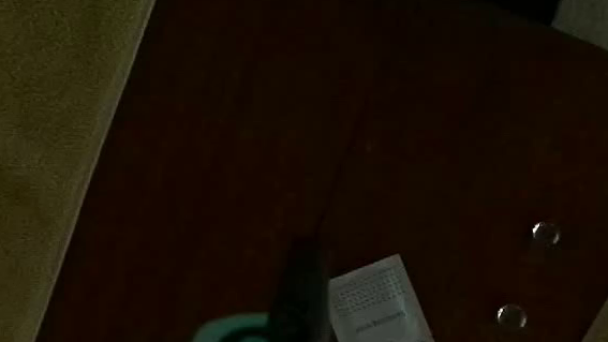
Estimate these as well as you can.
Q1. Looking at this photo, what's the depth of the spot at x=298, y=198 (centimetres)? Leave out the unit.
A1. 56.0

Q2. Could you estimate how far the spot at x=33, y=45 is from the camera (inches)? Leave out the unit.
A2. 22.3

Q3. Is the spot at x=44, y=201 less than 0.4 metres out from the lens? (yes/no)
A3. No.

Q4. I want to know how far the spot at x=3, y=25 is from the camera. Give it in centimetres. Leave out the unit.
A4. 56.7

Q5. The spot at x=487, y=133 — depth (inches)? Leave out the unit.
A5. 21.1

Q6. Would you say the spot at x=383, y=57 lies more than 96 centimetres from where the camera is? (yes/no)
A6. No.

